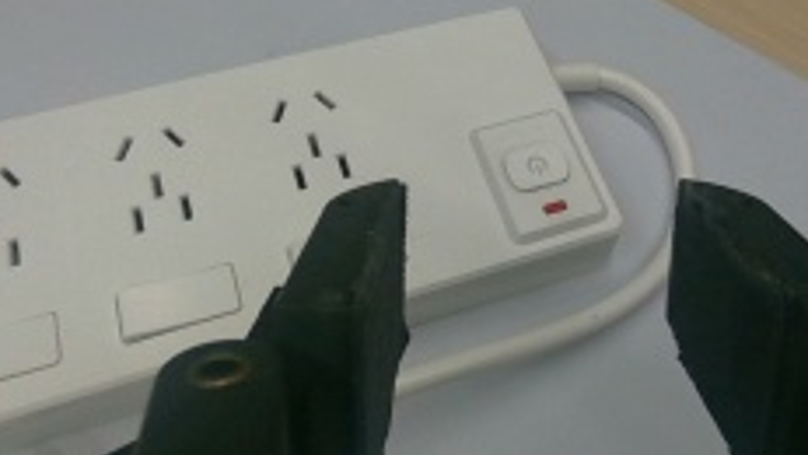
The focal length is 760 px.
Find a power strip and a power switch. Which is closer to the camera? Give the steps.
Power strip: at (22, 253), depth: about 19.6 cm
Power switch: at (529, 159), depth: about 22.0 cm
Depths: 19.6 < 22.0
Answer: power strip
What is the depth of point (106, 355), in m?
0.18
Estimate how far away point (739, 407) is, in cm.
8.4
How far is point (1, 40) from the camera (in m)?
0.26
